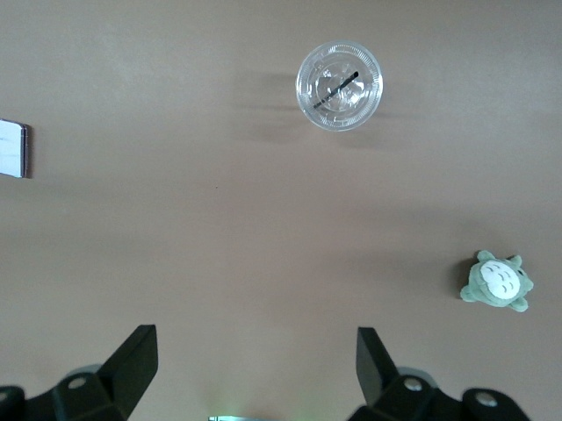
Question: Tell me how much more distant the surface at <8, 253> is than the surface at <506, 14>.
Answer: Approximately 10.4 cm.

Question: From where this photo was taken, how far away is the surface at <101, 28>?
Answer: About 50.3 cm.

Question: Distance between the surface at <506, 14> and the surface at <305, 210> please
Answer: Looks like 41.1 cm.

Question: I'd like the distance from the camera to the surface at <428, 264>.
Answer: Approximately 58.1 cm.

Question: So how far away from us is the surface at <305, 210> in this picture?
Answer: About 56.3 cm from the camera.

